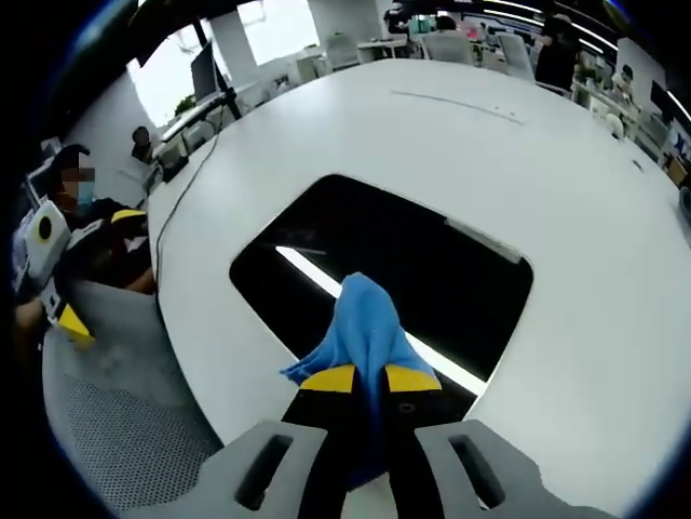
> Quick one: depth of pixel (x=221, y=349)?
Around 153mm.
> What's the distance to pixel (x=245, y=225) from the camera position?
Around 226mm.
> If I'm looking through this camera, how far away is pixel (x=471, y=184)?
Around 197mm.
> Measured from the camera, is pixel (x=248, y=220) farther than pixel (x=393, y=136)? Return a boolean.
False
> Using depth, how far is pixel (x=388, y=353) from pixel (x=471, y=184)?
Around 181mm.
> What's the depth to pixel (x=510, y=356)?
Around 113mm.
